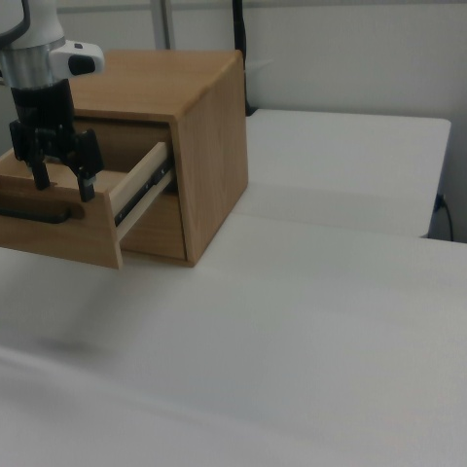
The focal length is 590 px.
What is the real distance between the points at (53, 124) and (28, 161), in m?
0.106
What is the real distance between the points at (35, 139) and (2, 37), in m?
0.176
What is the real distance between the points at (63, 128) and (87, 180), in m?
0.076
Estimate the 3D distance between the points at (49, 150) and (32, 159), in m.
0.037
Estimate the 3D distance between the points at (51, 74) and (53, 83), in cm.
2.4
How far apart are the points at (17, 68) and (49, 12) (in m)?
0.077
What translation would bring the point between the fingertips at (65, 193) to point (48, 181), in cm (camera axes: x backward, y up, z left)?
-2.6, 1.9, 3.0
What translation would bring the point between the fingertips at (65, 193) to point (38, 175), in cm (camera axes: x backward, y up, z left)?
-0.8, 2.6, 4.1
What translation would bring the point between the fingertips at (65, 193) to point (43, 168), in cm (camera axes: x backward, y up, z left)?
-1.3, 3.7, 3.5
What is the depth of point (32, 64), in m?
0.714
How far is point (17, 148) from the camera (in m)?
0.849
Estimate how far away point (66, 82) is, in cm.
77.2
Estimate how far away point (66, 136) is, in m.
0.775
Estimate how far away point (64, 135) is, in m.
0.775
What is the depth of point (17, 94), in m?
0.752
